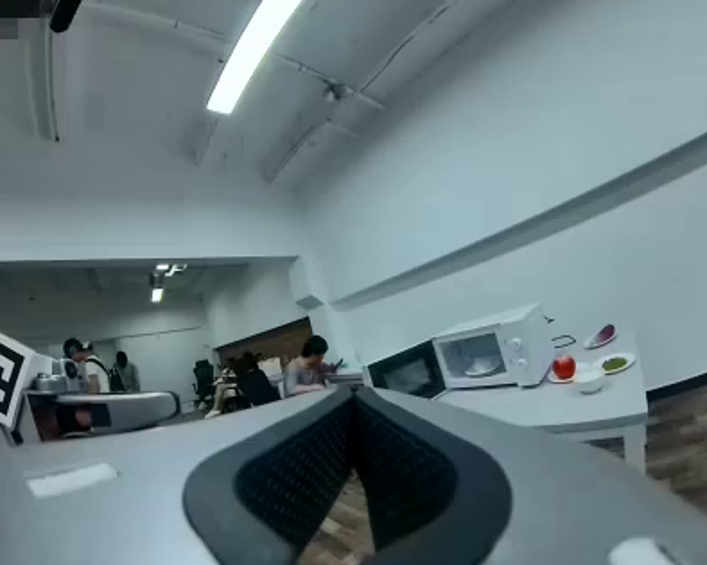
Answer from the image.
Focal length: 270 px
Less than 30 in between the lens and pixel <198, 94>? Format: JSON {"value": false}
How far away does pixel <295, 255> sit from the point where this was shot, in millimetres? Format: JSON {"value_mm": 3245}
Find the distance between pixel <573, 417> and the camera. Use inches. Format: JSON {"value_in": 22}
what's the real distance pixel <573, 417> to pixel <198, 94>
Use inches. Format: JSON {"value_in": 126}
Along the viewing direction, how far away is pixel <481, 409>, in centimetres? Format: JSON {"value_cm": 84}
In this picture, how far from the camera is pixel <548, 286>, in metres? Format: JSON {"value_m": 1.68}
